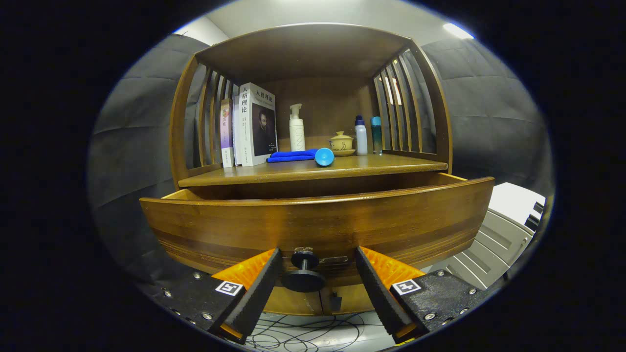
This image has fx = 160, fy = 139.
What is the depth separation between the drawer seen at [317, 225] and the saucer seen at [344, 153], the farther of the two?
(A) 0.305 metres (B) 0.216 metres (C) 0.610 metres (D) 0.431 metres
A
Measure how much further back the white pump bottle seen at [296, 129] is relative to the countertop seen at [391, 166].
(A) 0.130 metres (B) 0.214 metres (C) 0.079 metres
B
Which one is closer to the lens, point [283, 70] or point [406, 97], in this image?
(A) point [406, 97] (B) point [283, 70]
A
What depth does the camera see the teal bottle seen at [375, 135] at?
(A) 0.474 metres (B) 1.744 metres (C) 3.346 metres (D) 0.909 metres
A
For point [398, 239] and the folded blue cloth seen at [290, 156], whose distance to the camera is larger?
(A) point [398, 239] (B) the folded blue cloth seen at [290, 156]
B
